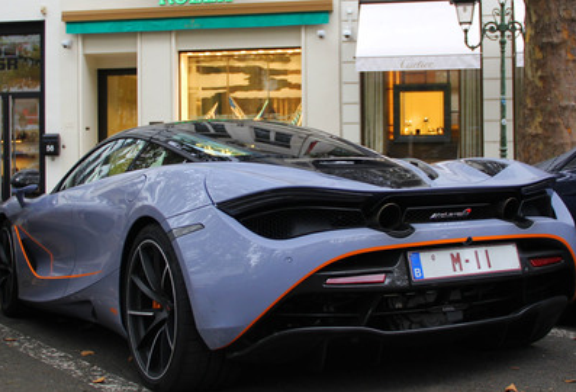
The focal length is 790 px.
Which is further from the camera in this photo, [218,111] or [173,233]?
[218,111]

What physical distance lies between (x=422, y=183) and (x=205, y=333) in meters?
1.05

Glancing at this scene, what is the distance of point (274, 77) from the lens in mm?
15105

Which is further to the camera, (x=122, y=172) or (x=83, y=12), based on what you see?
(x=83, y=12)

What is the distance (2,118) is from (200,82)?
4288mm

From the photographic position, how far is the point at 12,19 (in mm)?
15876

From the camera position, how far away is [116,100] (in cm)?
1637

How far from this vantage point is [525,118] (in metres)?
7.34

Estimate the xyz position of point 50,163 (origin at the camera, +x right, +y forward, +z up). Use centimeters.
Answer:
(-475, 1593, 66)

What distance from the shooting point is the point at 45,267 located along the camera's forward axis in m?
4.62

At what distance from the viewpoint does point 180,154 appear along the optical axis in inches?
146

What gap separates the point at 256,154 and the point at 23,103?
13.9 metres

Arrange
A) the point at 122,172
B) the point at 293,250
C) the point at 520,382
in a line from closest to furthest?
1. the point at 293,250
2. the point at 520,382
3. the point at 122,172

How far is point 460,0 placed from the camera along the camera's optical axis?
11.6 m

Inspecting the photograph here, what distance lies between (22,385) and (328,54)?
1162 cm

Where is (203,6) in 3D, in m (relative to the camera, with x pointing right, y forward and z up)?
(-1.60, 14.93, 3.59)

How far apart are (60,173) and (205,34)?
4013mm

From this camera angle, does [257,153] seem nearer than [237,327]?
No

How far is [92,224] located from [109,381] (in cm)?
80

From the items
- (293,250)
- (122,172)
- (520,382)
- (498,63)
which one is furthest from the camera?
(498,63)

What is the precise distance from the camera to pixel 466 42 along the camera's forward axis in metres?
12.4

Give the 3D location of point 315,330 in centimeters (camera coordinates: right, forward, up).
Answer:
(10, 294, -49)

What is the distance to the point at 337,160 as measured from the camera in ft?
11.7
